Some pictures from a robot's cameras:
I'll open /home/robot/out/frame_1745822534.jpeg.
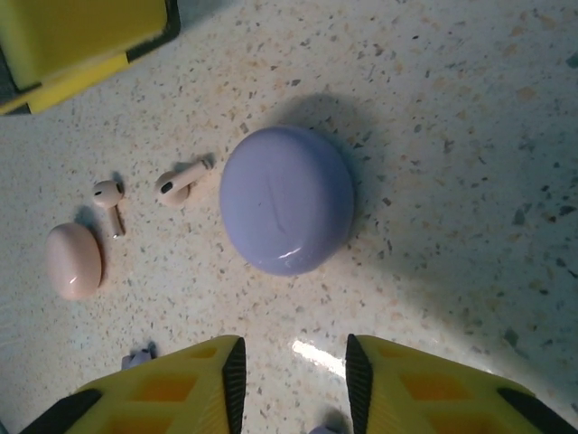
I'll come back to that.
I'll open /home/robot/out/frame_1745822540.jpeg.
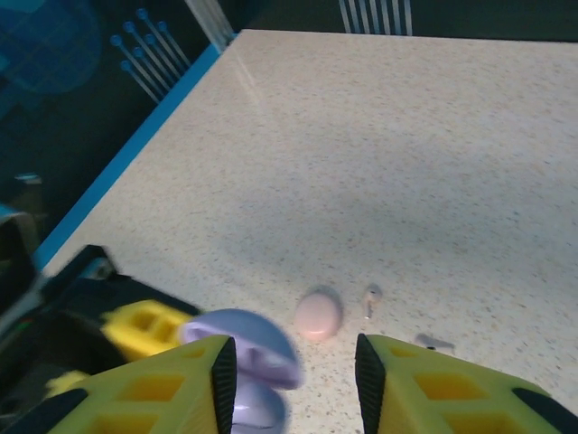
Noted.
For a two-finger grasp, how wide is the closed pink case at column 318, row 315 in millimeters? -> 47 mm
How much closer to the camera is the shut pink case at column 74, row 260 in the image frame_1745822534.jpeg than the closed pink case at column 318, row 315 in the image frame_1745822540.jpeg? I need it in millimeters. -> 151 mm
